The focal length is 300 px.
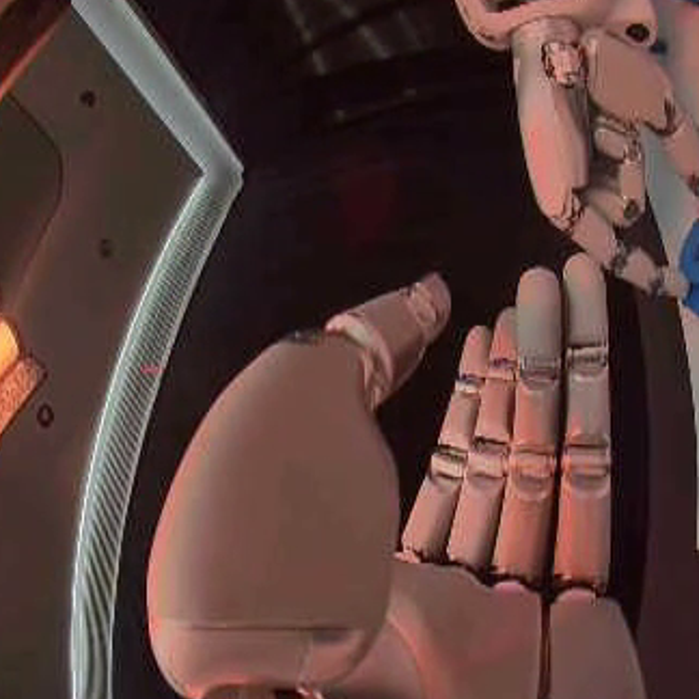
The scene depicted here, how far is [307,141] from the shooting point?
1451 millimetres

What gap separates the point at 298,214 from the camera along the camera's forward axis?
3.895 feet

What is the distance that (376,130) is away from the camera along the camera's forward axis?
121.0cm

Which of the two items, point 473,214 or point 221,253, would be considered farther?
point 221,253

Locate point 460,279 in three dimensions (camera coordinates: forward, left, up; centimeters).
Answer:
(74.6, -29.5, 15.7)

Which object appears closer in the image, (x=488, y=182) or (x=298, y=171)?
(x=488, y=182)

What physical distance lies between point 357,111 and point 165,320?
1.225 metres

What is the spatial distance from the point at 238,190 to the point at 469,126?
4.196 ft

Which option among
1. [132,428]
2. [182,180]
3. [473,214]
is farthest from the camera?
[182,180]

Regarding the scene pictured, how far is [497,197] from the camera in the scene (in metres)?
0.793

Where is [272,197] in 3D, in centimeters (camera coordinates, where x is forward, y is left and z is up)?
(135.6, 38.0, 59.7)

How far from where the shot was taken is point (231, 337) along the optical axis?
1.076m

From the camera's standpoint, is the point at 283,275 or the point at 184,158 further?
the point at 184,158

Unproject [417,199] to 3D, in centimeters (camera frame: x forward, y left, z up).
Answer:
(92.9, -21.9, 41.0)

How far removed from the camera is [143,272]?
1233 millimetres

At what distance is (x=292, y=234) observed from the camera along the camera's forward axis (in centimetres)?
115.1

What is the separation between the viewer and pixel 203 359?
111.4 cm

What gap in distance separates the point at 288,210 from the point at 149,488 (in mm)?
1109

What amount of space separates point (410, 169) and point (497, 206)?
0.361m

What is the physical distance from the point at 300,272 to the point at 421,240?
16.93 inches

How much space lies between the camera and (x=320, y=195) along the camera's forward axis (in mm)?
1177

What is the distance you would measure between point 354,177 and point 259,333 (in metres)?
0.614

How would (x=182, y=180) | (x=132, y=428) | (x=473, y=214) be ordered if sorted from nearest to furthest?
(x=473, y=214), (x=132, y=428), (x=182, y=180)
